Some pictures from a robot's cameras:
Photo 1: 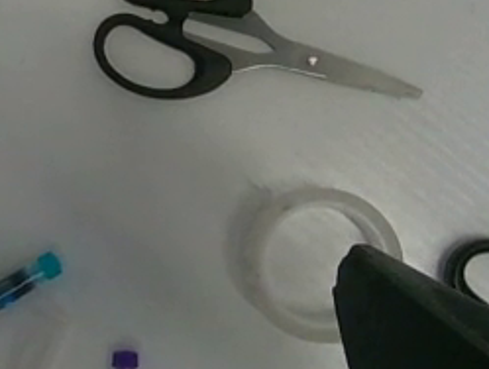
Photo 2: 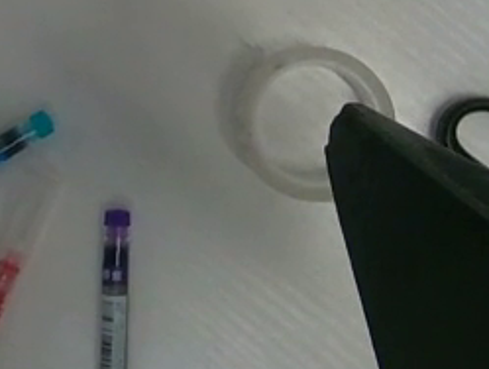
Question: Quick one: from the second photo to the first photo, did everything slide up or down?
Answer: down

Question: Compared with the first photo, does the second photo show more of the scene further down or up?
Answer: down

